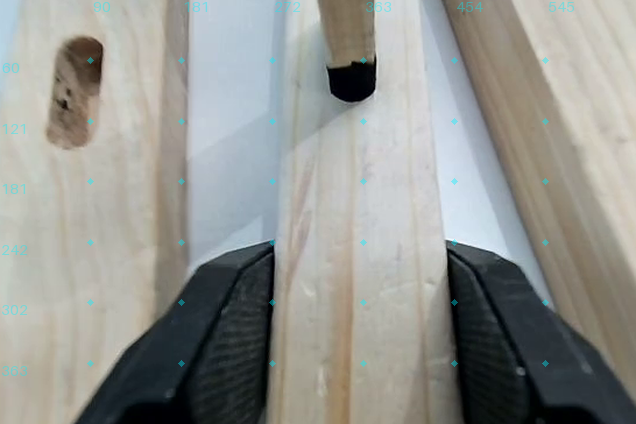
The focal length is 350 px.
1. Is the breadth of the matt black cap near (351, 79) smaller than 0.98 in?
Yes
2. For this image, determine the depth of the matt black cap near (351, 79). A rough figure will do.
Measured from the camera, the matt black cap near (351, 79) is 4 in away.
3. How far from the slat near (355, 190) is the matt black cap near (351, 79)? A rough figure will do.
The vector from the matt black cap near (351, 79) to the slat near (355, 190) has a length of 1 in.
